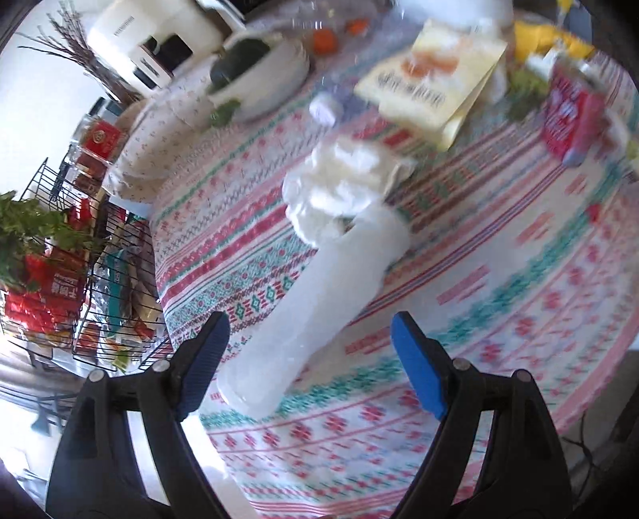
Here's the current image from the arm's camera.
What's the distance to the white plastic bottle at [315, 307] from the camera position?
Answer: 5.3 inches
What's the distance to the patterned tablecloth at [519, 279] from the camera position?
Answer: 4.5 inches
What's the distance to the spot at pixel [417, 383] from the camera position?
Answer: 3.1 inches
